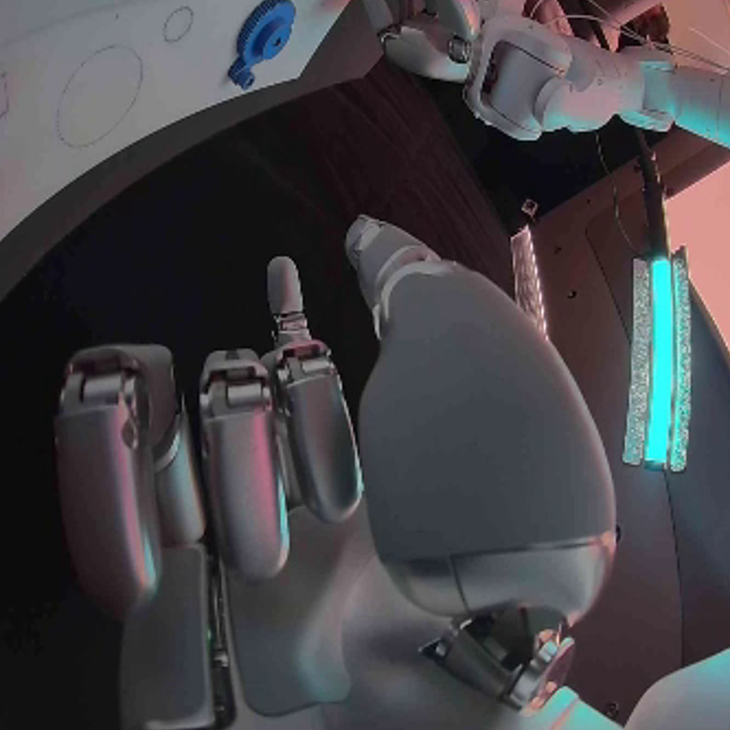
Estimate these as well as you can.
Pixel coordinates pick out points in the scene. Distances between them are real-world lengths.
Straight-line distance, the spot at pixel (198, 97) to the spot at pixel (178, 82): 3.9 cm.
Straight-line distance, the spot at pixel (213, 14) to the spot at pixel (220, 66): 5.9 cm.
Straight-line distance, the spot at pixel (575, 351) to the spot at pixel (191, 99): 250.9 cm.
Measured from the camera, the spot at pixel (191, 99) is 18.9 cm away.
The extra depth of the spot at pixel (220, 66) over the spot at pixel (213, 14) is 5.4 cm.
